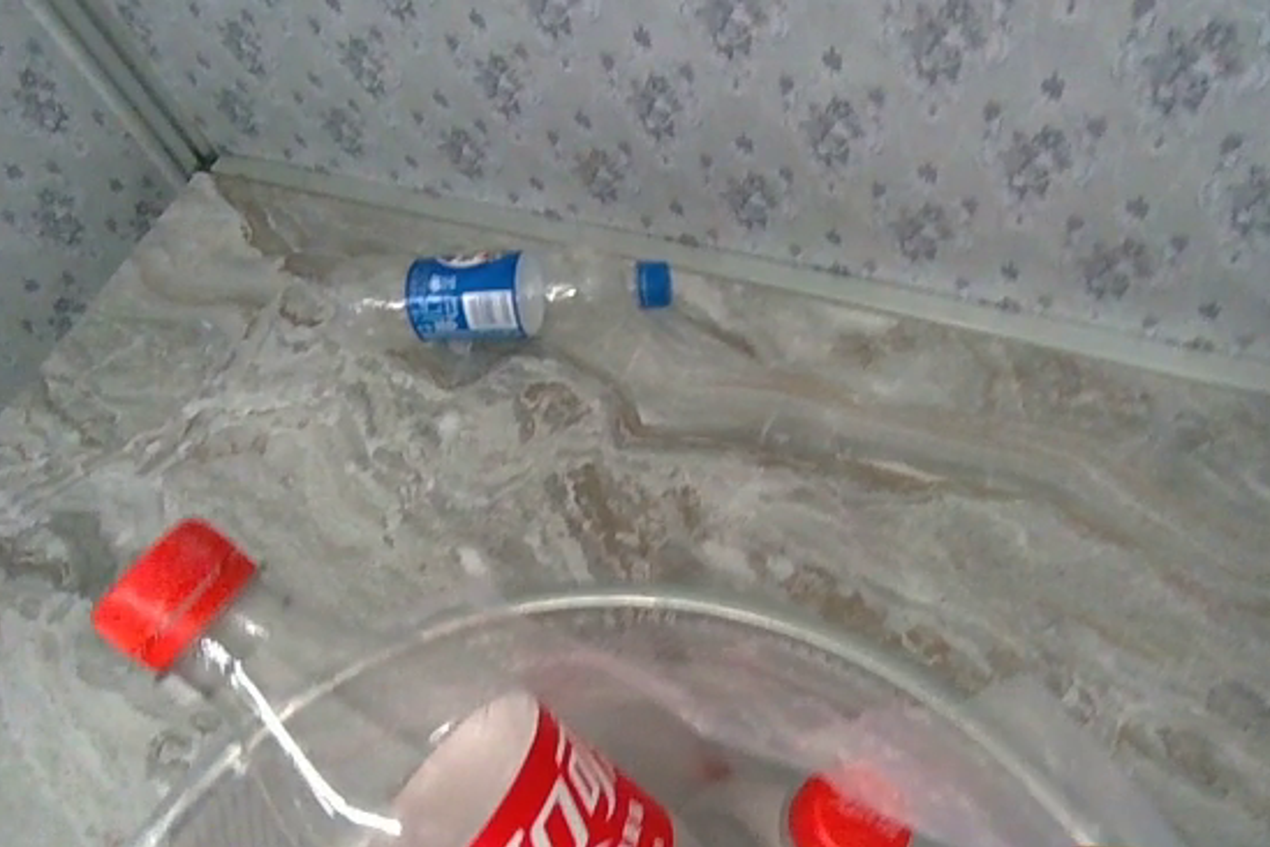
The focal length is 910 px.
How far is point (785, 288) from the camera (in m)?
0.62
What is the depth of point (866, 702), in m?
0.21
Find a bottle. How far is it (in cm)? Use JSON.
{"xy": [452, 820], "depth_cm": 18.5}
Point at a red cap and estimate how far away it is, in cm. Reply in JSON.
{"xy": [195, 568], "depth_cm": 17.7}
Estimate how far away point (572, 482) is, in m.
0.57
